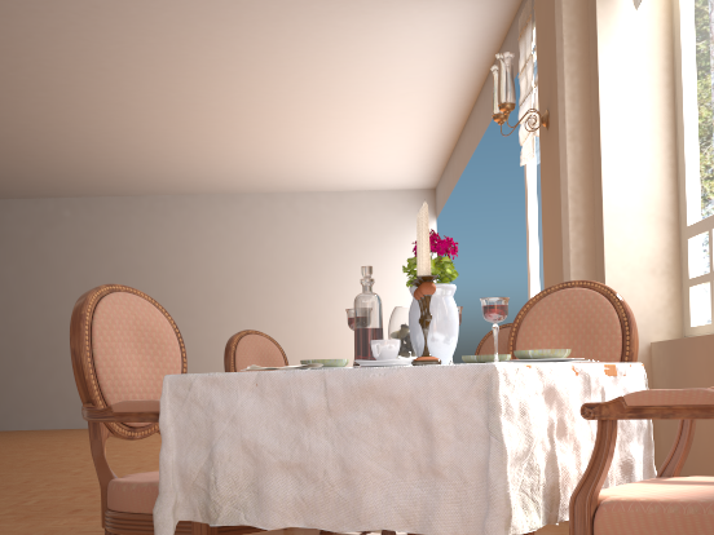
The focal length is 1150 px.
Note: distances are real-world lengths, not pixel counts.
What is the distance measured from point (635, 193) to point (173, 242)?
15.3 meters

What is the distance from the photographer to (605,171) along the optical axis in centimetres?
533

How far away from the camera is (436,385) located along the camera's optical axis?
204 centimetres

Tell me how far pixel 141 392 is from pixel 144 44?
888 cm

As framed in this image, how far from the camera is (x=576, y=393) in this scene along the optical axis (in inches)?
89.1

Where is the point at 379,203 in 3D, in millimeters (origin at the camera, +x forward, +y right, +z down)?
(20060, 394, -1101)

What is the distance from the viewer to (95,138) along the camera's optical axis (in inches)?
609

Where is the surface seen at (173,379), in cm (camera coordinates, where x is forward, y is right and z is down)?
(238, -38, 23)

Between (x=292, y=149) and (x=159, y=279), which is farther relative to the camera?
(x=159, y=279)

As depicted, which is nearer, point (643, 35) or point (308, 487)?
point (308, 487)

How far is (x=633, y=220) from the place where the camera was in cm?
530

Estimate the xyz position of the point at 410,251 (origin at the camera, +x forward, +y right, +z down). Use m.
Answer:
(19.98, 0.93, -0.27)

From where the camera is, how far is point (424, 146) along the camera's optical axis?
54.3ft

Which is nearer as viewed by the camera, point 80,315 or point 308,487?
point 308,487

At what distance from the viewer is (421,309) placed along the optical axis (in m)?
2.35

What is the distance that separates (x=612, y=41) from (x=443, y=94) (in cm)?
829

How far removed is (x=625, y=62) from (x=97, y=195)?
15.6 meters

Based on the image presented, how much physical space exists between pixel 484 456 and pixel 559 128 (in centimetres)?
379

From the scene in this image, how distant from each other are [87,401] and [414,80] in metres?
10.5

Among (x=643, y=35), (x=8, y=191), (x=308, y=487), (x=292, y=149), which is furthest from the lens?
(x=8, y=191)

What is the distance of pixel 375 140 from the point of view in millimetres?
16012

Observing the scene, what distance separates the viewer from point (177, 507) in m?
2.36

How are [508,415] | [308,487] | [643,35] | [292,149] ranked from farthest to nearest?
[292,149]
[643,35]
[308,487]
[508,415]
